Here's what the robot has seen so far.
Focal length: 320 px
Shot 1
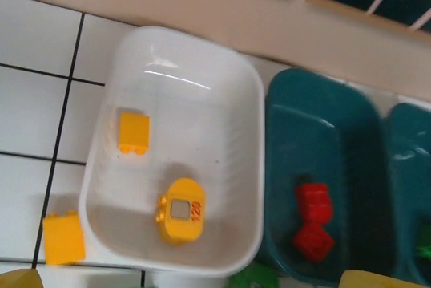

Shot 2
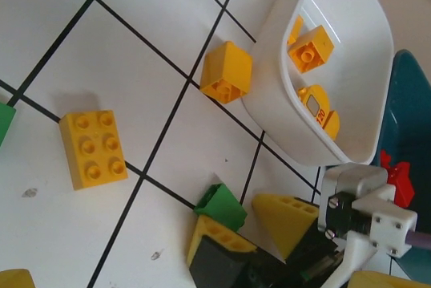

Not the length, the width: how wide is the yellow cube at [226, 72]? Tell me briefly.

In reality, the yellow cube at [226, 72] is 1.7 inches wide.

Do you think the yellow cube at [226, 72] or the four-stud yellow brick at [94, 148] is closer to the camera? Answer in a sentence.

Of the yellow cube at [226, 72] and the four-stud yellow brick at [94, 148], the camera is closer to the four-stud yellow brick.

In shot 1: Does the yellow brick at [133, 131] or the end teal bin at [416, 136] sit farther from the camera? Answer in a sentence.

Between the yellow brick at [133, 131] and the end teal bin at [416, 136], the more distant from the lens is the end teal bin.

